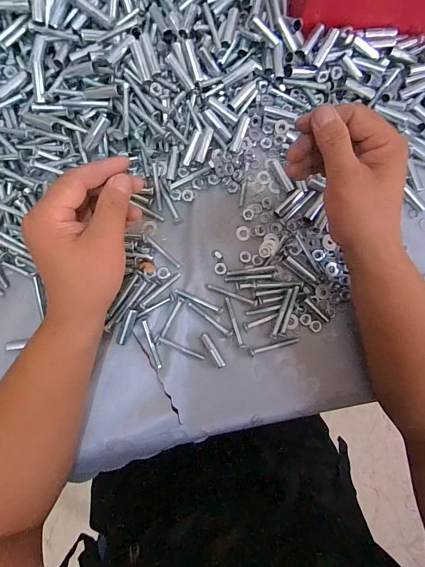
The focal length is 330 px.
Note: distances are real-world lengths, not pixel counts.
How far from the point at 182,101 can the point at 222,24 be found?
91mm

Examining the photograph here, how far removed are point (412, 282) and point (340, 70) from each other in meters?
0.26

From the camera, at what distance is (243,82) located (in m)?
0.38

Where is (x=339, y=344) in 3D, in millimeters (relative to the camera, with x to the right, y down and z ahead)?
(141, 67, 361)

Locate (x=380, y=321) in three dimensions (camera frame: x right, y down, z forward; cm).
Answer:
(15.7, 3.6, 30.4)

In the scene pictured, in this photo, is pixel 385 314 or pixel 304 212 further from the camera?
pixel 304 212

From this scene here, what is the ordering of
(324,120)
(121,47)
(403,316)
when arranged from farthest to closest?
1. (121,47)
2. (403,316)
3. (324,120)

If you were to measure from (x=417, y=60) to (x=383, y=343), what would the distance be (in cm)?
33.6

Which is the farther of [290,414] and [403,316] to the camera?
[290,414]

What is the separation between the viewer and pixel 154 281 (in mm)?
346

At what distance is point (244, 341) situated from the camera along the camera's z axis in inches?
13.59

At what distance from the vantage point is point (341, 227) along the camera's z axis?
0.903 feet

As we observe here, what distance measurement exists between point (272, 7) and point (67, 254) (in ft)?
1.19

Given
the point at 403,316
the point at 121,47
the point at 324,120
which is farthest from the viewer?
the point at 121,47

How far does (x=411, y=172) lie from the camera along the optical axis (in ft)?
1.25

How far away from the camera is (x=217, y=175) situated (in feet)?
1.19

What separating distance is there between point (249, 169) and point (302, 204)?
2.88 inches

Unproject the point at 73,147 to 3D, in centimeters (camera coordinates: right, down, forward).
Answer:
(-15.0, -14.6, 35.1)

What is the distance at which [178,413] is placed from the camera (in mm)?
333

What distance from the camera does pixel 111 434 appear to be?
0.33m

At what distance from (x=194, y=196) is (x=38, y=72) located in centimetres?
20.3

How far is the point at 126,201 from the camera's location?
10.33 inches
